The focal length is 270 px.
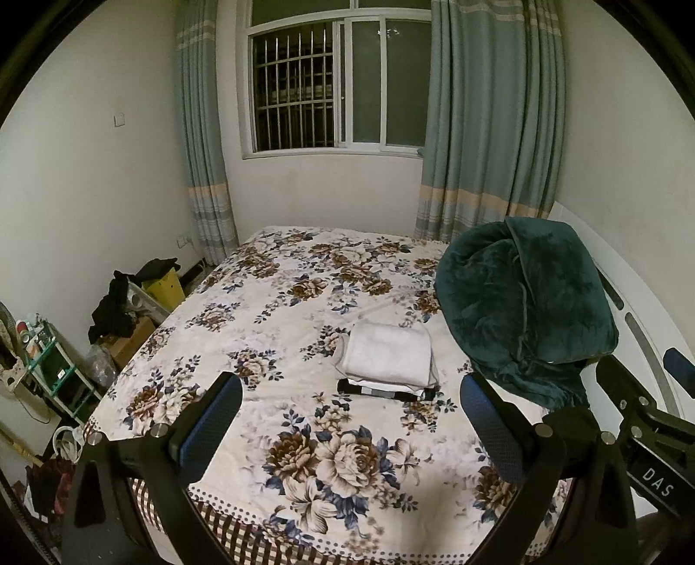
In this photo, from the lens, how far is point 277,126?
5.746ft

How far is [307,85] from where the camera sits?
5.021 feet

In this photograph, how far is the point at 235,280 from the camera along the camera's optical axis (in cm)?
120.4

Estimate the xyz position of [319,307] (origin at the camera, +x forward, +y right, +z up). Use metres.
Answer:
(1.065, -0.125, -0.049)

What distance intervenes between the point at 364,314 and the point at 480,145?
3.832ft

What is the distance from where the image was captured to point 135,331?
4.059ft

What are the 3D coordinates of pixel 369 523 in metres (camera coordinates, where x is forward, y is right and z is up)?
(0.450, 0.042, -0.529)

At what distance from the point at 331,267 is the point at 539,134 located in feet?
4.766

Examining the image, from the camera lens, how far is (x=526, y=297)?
2.708ft

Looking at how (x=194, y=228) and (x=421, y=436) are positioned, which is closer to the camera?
(x=421, y=436)

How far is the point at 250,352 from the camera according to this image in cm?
86.5

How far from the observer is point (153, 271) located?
1.406m

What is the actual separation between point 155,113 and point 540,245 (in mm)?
2532

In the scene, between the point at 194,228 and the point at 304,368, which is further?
the point at 194,228

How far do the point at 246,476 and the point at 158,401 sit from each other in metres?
0.402

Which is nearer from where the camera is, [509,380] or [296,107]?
[509,380]

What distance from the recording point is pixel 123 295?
114.0 centimetres

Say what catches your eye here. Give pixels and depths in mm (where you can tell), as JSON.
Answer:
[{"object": "floral bedspread", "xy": [303, 304], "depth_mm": 1069}, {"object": "bunched dark green blanket", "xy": [521, 313], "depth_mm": 805}, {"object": "small shelf", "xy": [47, 370]}]
